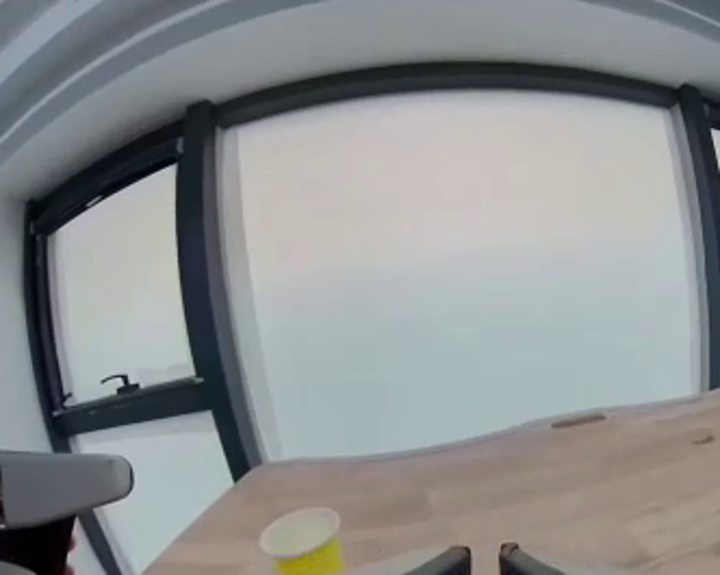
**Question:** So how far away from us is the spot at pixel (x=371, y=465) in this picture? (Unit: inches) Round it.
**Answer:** Approximately 21 in

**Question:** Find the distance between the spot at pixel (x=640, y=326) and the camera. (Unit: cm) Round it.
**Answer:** Approximately 80 cm

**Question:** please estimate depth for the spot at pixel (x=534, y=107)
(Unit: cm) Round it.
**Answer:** Approximately 95 cm

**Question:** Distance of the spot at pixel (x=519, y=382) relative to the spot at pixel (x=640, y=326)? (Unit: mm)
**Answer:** Approximately 472 mm

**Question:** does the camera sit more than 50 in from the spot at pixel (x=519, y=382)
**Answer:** No

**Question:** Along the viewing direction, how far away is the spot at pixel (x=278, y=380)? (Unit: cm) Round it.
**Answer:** Approximately 100 cm

